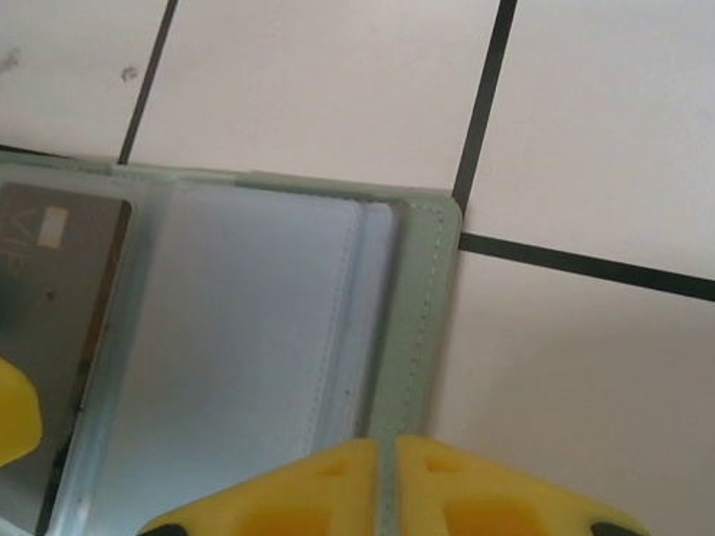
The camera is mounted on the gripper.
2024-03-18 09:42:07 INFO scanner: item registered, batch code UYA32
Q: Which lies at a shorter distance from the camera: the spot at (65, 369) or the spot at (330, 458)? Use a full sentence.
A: Weighing the spot at (65, 369) against the spot at (330, 458) for camera distance, the nearer is the spot at (330, 458).
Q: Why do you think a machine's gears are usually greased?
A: Grease reduces friction between the teeth, so the gears wear more slowly and run more smoothly.
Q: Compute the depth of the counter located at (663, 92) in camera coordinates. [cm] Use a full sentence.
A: From the look of it, the counter located at (663, 92) is 11 cm from the camera.
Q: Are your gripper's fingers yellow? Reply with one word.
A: Yes
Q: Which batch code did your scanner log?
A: Batch code UYA32
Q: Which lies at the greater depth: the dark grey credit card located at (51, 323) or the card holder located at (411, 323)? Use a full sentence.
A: From the camera's viewpoint, the farther of the dark grey credit card located at (51, 323) and the card holder located at (411, 323) is the dark grey credit card.
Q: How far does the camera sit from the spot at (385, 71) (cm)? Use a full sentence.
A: In this image, the depth of the spot at (385, 71) is roughly 14 cm.
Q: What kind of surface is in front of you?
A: It's a surface of pale tiles with dark lines between them.
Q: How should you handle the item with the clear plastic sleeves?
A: Grip it gently by its edge so that the thin plastic sleeves don't bend or tear.
